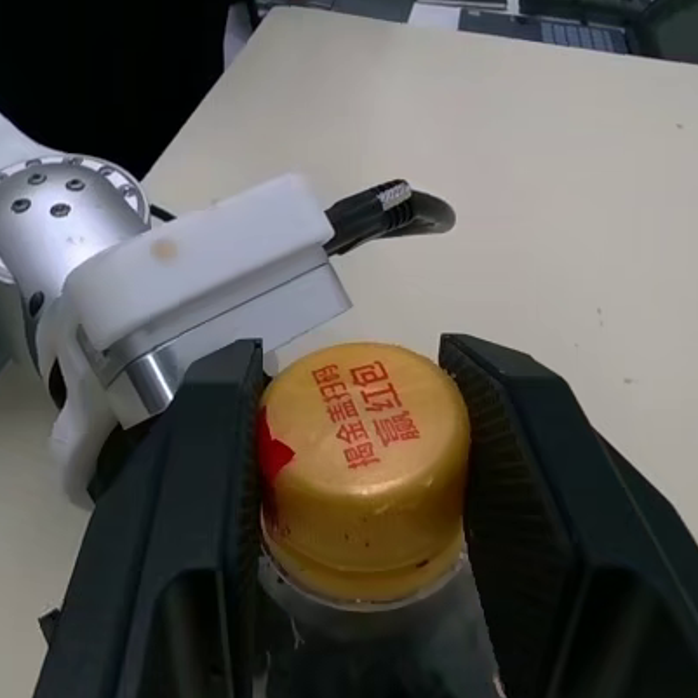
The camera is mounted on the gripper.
width of the yellow-orange cap at column 362, row 444? In cm, please. Answer in a sentence.
Measured across, the yellow-orange cap at column 362, row 444 comes to 2.4 cm.
